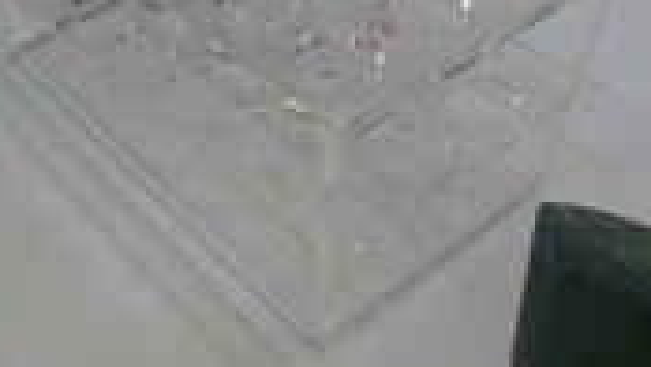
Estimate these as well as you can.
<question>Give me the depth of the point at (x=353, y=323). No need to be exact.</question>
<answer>Around 8 in.</answer>
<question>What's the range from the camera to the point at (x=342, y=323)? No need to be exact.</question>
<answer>Around 8 in.</answer>
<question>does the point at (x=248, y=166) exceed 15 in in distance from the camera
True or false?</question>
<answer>False.</answer>
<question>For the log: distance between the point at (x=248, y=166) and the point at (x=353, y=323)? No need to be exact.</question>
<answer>Around 2 in.</answer>
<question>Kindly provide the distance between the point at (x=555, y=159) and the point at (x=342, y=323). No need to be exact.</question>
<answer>Around 3 in.</answer>
